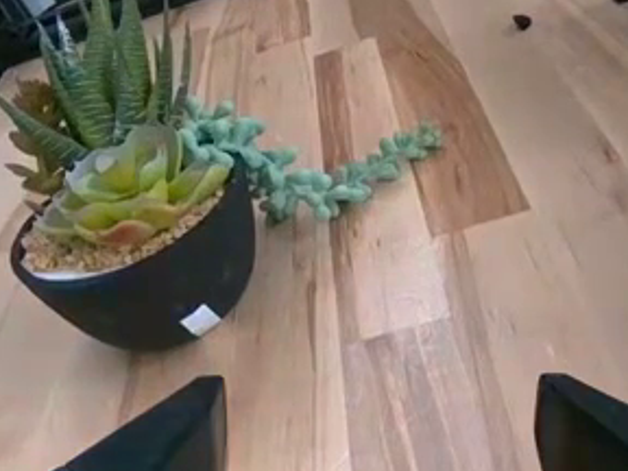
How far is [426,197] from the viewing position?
1.098 feet

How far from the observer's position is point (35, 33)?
2.422 feet

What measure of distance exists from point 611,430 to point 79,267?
0.22 m

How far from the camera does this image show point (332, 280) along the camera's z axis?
0.31 metres

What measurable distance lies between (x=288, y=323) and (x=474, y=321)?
78 millimetres

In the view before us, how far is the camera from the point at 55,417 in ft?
0.98

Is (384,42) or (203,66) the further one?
(203,66)

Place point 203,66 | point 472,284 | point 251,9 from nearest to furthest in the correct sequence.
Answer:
point 472,284, point 203,66, point 251,9

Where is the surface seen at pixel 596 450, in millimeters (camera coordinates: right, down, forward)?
(35, 26, 85)

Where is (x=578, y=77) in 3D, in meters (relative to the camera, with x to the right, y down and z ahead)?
(0.138, -0.082, 0.371)

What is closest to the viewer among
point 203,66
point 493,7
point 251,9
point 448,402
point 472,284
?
point 448,402

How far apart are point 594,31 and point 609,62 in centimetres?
3.8

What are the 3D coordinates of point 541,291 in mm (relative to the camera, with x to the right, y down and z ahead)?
(87, 21, 267)

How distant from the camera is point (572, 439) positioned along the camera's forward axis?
9.1 centimetres

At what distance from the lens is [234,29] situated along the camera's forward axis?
0.59 meters

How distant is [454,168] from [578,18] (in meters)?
0.15

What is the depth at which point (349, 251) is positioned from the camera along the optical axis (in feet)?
1.05

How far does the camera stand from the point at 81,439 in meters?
0.28

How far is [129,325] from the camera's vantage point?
28.2 centimetres

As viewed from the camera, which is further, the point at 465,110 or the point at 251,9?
the point at 251,9

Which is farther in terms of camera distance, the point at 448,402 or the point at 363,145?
the point at 363,145
